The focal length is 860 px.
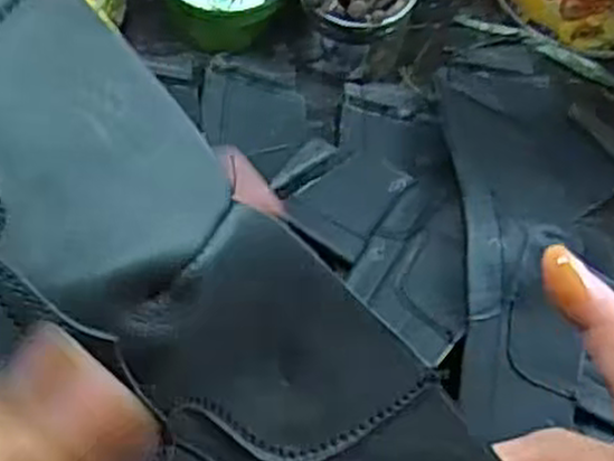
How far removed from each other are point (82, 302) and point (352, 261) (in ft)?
1.192

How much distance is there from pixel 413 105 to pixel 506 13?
0.127 m

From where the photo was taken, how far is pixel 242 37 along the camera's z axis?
2.195ft

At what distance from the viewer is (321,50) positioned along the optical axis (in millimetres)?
662

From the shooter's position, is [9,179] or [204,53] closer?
[9,179]

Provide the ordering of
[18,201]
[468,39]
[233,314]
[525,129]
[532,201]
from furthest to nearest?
[468,39] → [525,129] → [532,201] → [233,314] → [18,201]

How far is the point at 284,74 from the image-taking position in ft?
2.174

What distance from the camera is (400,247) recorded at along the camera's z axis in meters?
0.553

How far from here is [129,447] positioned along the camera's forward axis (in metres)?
0.180

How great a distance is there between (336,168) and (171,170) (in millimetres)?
387

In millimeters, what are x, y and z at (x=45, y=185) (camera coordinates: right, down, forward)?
(-67, -12, 215)

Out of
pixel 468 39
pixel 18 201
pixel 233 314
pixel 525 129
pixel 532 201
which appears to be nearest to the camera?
pixel 18 201

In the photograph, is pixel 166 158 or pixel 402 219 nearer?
pixel 166 158

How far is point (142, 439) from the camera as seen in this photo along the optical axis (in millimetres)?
180

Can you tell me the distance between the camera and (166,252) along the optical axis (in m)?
0.209

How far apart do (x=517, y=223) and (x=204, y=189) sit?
0.342m

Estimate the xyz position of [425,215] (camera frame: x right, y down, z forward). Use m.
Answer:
(0.074, -0.010, 0.561)

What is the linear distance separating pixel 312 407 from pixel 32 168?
4.17 inches

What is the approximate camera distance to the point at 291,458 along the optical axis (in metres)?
0.253

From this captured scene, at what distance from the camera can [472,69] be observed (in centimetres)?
67.6

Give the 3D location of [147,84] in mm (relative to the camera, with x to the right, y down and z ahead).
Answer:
(-43, -39, 226)

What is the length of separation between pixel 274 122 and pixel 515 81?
185 mm

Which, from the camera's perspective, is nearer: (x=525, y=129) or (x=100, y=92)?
(x=100, y=92)
